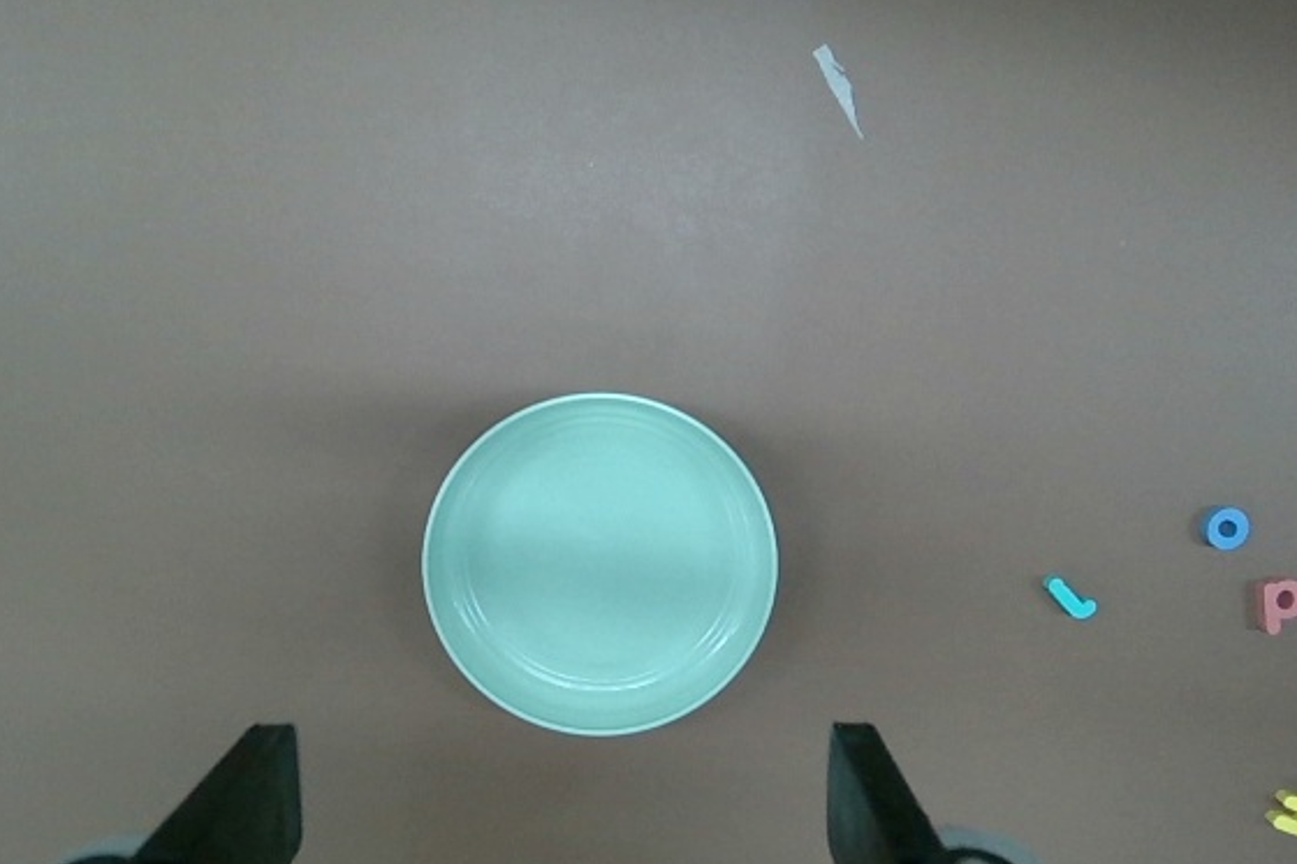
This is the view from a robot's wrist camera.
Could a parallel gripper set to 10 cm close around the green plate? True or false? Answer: false
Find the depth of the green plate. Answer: 52.3 cm
